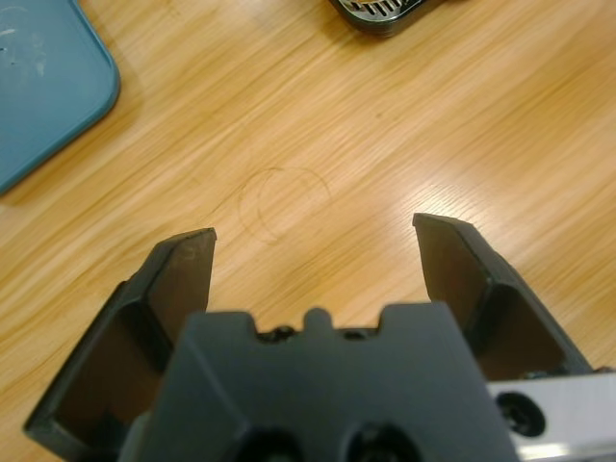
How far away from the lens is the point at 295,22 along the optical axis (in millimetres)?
227

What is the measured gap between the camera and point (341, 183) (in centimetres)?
22.5

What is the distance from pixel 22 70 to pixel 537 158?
430 mm

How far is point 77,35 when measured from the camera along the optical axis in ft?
0.747

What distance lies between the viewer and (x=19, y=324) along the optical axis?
227mm

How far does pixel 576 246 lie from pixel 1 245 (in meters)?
0.464

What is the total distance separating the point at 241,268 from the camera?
0.226 meters

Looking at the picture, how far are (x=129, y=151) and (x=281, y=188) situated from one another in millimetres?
126

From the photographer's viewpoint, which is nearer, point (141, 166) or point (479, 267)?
point (479, 267)

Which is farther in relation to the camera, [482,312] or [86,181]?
[86,181]

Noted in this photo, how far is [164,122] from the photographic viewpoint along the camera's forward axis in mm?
228

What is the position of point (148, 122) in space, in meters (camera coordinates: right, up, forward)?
(-0.133, 0.102, 0.228)

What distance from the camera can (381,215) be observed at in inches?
8.85

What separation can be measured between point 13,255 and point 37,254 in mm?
21

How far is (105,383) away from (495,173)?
0.263 meters

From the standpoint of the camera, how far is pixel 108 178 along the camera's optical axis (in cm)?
22.8

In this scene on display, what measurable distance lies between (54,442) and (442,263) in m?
0.112

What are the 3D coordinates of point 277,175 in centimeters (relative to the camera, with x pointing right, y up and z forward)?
(-2.9, 5.9, 22.6)

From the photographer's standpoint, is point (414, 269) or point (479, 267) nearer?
point (479, 267)

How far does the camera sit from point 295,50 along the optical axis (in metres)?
0.227

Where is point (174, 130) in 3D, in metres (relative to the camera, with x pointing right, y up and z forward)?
(-0.112, 0.095, 0.228)
